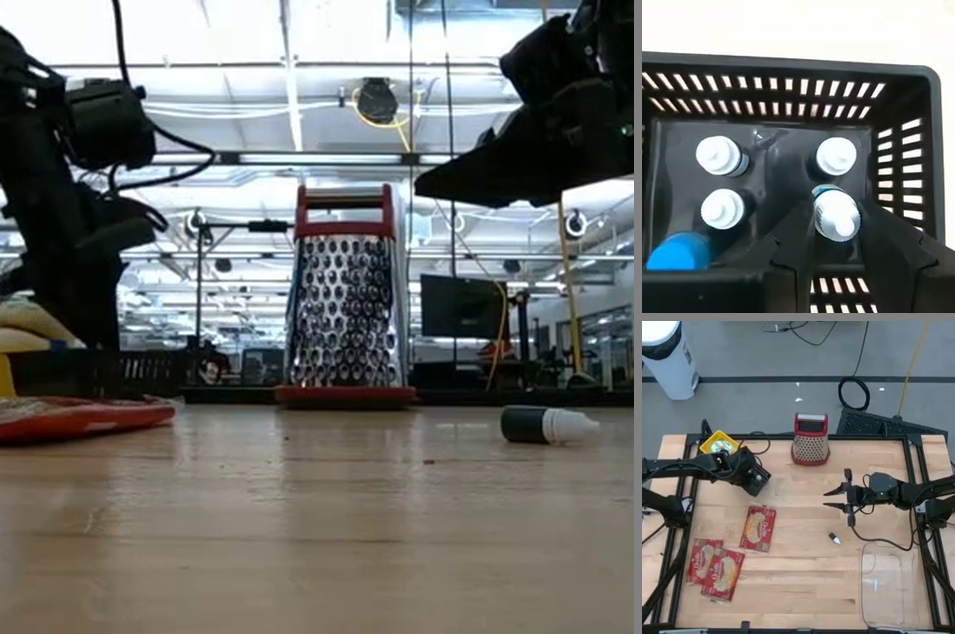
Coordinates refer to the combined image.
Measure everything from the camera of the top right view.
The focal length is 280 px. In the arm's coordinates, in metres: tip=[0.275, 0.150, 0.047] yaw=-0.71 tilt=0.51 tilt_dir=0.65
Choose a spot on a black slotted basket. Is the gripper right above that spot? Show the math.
Black slotted basket: pixel (910, 149)
Where the gripper would land: (834, 208)
Error right in the image ≈ 0.042 m
Error up in the image ≈ 0.028 m
Image right, in the arm's axes = (cos(yaw), sin(yaw)) = (cos(-0.71), sin(-0.71)) = (0.758, -0.652)
Image up, in the arm's axes = (-sin(yaw), cos(yaw)) = (0.652, 0.758)
Move = error right × image right + error up × image up = 0.042 × (0.758, -0.652) + 0.028 × (0.652, 0.758) = (0.050, -0.006) m
New position = tip + move = (0.275, 0.150) + (0.050, -0.006) = (0.325, 0.144) m
Distance to move = √(0.050² + (-0.006)²) = 0.050 m
Lined up (within 0.02 m)? 0.050 ≥ 0.02, so no
